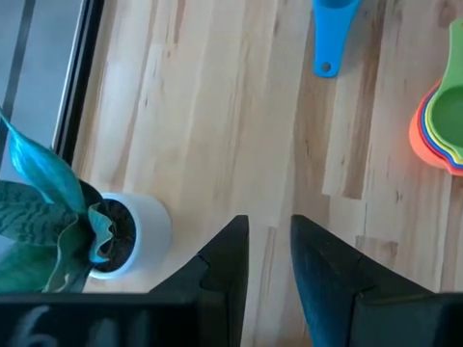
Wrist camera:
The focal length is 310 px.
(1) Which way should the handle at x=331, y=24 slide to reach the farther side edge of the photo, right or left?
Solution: left
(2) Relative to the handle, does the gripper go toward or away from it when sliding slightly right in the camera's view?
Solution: toward
